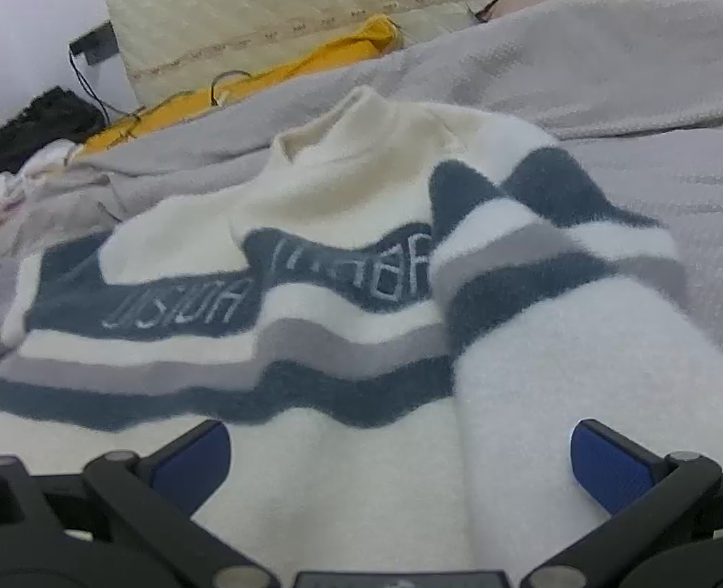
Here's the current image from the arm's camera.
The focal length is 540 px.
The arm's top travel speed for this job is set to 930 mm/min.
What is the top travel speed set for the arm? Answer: 930 mm/min
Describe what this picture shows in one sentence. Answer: A cream sweater with dark grey, white and light grey stripes lies spread out on a grey cover, with open gripper jaws in front and a yellow cloth behind.
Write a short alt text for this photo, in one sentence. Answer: A striped cream sweater laid out in front of an open gripper.
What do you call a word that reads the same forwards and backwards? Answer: A palindrome
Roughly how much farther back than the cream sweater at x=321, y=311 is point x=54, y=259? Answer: About 23 centimeters.
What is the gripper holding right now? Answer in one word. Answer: Nothing
